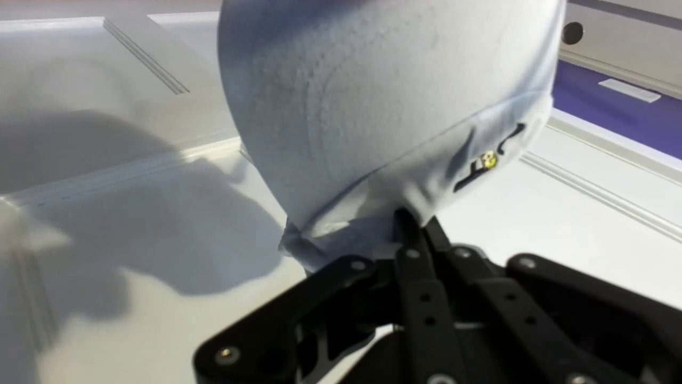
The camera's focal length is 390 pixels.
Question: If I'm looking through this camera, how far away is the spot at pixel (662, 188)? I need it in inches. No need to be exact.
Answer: About 23 in.

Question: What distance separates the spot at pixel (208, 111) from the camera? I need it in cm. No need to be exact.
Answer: Its depth is about 64 cm.

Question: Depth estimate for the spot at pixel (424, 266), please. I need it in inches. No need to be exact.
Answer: Approximately 5 in.

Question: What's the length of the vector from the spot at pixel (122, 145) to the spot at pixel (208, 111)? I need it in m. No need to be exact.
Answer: Looks like 0.15 m.

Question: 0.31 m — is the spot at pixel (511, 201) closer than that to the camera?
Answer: Nope.

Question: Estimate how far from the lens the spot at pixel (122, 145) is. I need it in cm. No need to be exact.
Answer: I'd estimate 53 cm.

